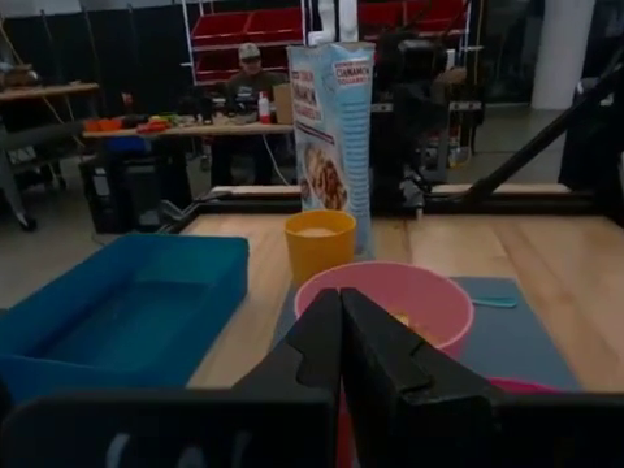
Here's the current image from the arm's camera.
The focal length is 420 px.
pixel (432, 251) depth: 62cm
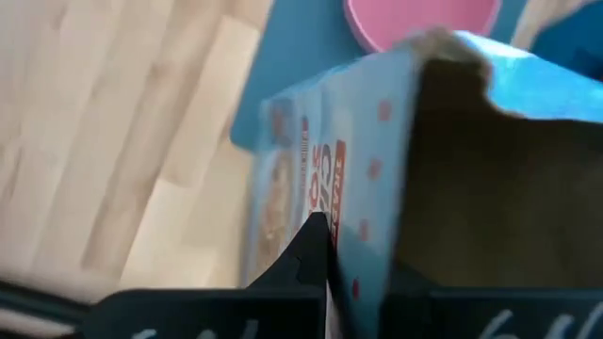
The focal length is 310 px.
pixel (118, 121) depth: 32cm
